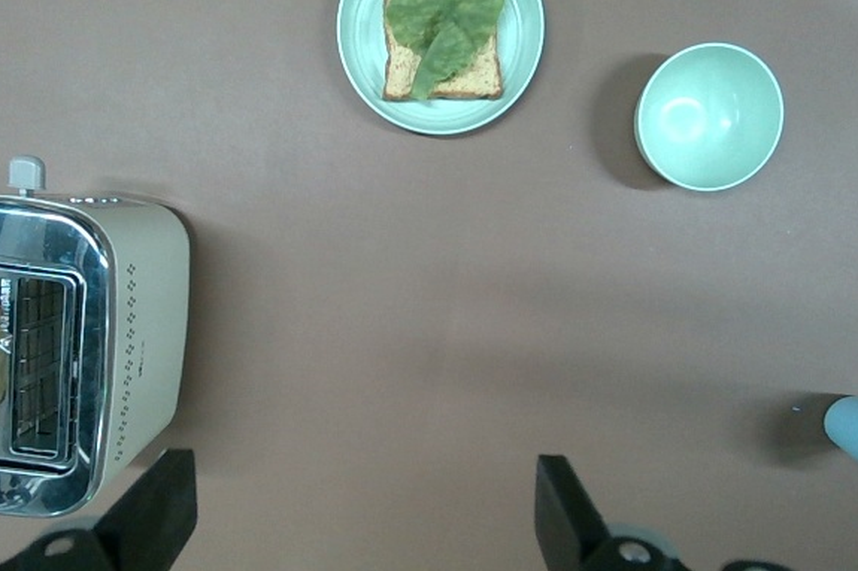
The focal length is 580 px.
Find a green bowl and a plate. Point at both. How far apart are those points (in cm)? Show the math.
Green bowl: pixel (708, 120), depth ≈ 57.5 cm
Plate: pixel (363, 52), depth ≈ 57.0 cm
Offset across the image ≈ 35.0 cm
Depth offset = 57.5 - 57.0 = 0.5 cm
Straight-line distance = √(offset across the image² + depth offset²) = √(35.0² + 0.5²) = 35.0 cm
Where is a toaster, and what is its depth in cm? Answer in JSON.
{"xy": [85, 275], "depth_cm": 42.9}
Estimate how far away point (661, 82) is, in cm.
55.6
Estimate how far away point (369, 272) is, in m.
0.608
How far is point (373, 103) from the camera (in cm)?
57.0
